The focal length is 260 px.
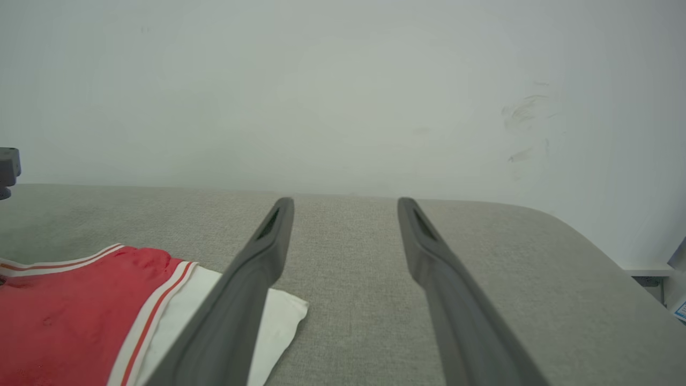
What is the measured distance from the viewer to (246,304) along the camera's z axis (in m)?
0.068

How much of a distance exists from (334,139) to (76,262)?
43.4 centimetres

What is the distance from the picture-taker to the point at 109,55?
499 millimetres

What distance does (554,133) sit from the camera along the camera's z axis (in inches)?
20.48

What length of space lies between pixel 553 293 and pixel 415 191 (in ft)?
1.197

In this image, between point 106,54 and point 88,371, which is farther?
point 106,54

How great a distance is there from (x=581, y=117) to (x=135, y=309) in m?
0.752

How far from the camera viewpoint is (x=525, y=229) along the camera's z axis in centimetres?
34.6

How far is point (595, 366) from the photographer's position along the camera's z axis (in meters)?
0.184

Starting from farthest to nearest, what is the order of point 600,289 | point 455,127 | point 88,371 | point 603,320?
point 455,127, point 600,289, point 603,320, point 88,371

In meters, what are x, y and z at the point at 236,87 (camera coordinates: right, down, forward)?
(-0.210, -0.203, 0.515)

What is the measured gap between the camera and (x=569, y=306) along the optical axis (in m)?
0.234

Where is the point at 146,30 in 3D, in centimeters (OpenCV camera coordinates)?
(-37.1, -30.2, 47.6)

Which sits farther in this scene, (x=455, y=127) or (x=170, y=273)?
(x=455, y=127)

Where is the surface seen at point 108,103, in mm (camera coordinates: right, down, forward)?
(-505, -187, 543)

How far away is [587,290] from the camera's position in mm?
252

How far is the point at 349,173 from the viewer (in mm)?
585

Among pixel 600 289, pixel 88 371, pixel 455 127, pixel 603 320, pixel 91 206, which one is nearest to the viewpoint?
pixel 88 371

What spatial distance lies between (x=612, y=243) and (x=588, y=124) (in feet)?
1.180

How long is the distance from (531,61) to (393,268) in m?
0.478

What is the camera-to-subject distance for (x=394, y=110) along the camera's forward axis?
51.9cm

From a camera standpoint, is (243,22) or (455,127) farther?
(455,127)

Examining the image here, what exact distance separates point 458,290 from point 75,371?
241 millimetres
